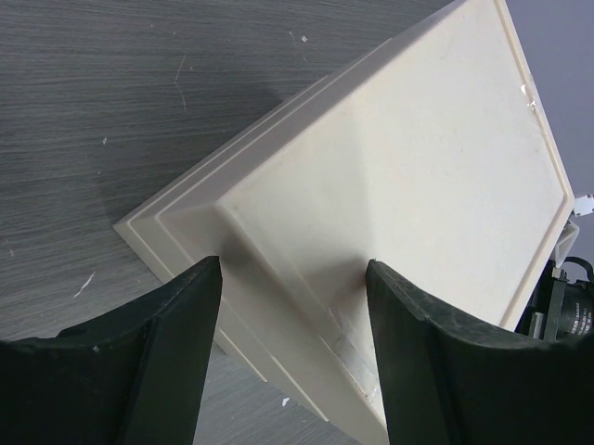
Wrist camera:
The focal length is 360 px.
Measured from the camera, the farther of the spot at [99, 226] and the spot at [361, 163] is the spot at [99, 226].
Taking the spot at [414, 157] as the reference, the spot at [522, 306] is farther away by 5cm.
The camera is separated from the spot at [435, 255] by 17cm.
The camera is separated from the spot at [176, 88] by 34cm.
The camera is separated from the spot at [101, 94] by 31cm.
